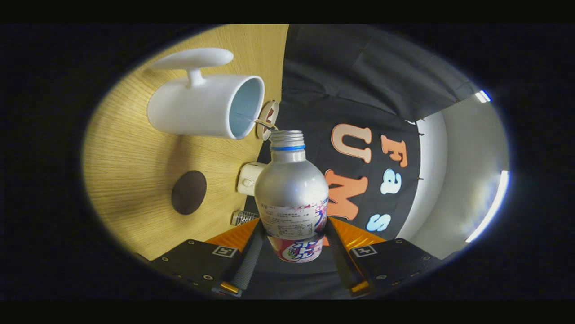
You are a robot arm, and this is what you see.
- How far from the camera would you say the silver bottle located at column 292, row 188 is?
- around 100mm
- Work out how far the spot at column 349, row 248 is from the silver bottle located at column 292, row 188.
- around 63mm
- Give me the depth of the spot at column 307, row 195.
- around 102mm
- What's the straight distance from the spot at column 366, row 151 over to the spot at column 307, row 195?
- around 862mm
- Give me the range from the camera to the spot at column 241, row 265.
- around 64mm
